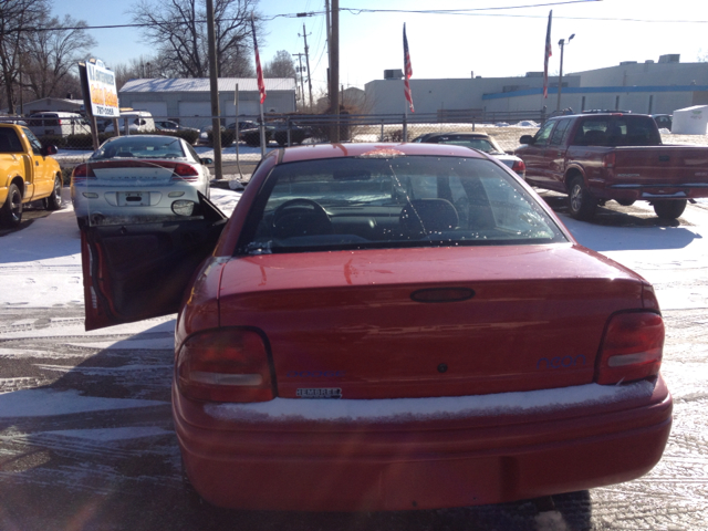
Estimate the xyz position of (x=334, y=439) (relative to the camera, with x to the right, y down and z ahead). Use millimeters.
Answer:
(-64, 572, 1969)

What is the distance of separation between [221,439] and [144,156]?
8187 mm

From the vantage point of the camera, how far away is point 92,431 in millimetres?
3391

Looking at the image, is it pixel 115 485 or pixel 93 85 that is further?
pixel 93 85

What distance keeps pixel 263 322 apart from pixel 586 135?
34.3ft

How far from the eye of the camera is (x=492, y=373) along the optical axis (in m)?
2.08

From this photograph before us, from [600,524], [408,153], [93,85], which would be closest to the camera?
[600,524]

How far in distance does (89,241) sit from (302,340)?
1796 mm

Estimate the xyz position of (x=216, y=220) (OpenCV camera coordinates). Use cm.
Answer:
(-91, -30, 396)

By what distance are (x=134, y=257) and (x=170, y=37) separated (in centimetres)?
6563

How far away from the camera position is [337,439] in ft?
6.46

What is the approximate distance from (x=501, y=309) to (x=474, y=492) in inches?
24.6

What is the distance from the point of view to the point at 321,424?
1.98 m

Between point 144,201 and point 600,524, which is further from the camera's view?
point 144,201

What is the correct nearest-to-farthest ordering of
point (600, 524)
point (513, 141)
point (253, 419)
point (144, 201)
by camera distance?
point (253, 419) → point (600, 524) → point (144, 201) → point (513, 141)

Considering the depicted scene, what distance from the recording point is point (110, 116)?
472 inches

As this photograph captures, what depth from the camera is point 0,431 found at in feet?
11.2

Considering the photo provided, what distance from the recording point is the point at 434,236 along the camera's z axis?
2689mm

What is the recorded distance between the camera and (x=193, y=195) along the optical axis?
28.4ft

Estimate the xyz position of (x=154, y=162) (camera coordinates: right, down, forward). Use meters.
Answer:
(-2.82, -1.46, 8.46)

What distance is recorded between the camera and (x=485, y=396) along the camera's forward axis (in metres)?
2.09

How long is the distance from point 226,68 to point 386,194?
64817 mm

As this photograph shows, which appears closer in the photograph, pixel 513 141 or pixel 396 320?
pixel 396 320
